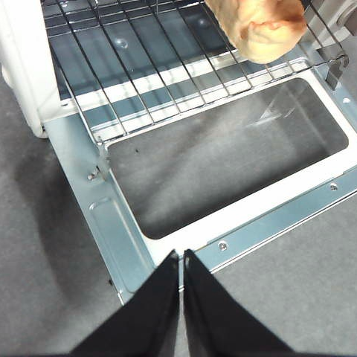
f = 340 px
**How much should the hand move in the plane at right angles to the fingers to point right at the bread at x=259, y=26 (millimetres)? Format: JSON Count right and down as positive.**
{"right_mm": 60, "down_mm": -90}

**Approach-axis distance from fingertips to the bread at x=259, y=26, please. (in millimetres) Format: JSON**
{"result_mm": 172}

